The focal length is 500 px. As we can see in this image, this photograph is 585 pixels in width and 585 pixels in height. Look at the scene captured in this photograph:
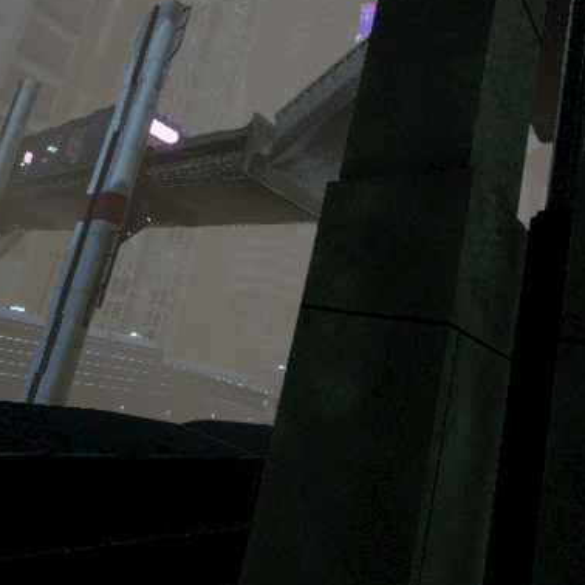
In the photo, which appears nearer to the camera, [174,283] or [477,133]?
[477,133]

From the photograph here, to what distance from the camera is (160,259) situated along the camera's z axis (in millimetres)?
66643

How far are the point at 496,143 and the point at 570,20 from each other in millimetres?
843

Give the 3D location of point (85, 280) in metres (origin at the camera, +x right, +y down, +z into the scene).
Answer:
(-7.00, -0.42, 16.86)

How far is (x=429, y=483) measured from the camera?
1836 millimetres

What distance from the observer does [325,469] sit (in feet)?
6.82

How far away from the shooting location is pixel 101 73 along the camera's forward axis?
243 ft

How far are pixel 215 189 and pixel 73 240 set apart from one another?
5606 millimetres

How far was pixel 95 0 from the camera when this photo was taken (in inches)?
2459

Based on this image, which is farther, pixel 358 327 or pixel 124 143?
pixel 124 143

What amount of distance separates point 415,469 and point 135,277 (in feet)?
221

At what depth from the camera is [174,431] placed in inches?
140

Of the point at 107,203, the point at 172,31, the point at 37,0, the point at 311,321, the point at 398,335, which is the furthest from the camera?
the point at 37,0

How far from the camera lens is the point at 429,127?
2226mm

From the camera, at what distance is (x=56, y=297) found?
17.8 metres

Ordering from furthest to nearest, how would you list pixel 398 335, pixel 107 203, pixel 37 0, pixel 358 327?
pixel 37 0
pixel 107 203
pixel 358 327
pixel 398 335

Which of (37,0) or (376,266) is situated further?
(37,0)

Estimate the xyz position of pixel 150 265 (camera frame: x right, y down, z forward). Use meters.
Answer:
(-19.21, -3.77, 67.33)

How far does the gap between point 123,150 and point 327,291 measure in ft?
56.7

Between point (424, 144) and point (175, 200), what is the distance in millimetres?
19023

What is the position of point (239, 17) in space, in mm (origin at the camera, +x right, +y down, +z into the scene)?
(-8155, -42003, 73241)

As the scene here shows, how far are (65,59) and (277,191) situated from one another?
5611 cm

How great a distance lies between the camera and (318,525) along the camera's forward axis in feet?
6.69
